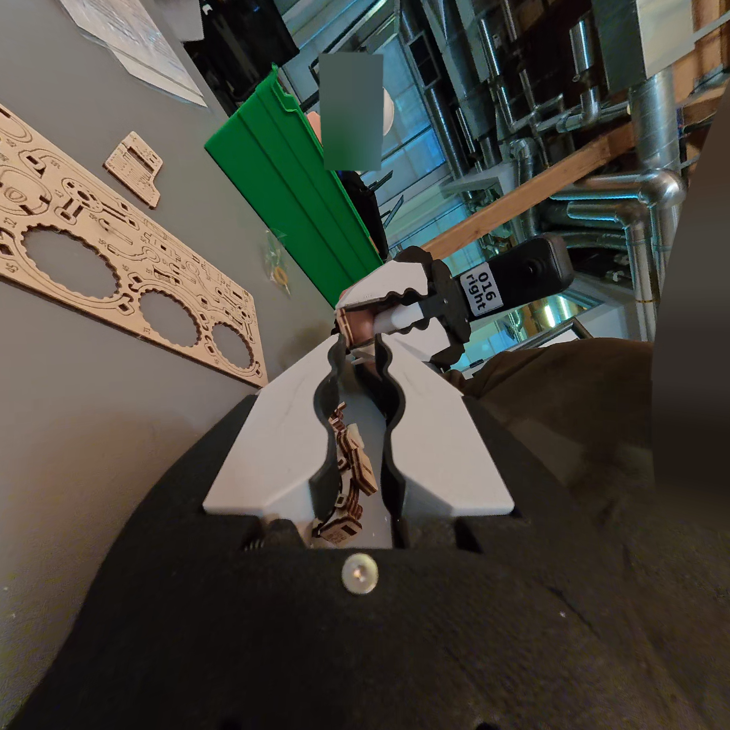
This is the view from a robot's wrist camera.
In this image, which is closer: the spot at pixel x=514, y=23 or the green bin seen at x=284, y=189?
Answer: green bin seen at x=284, y=189
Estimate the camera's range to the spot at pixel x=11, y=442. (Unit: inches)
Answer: 3.3
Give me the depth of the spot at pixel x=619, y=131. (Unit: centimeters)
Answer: 232.3
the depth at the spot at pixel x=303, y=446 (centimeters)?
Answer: 7.8
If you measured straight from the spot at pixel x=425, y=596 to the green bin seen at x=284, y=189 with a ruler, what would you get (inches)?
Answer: 15.8
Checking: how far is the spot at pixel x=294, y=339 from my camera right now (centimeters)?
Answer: 28.8
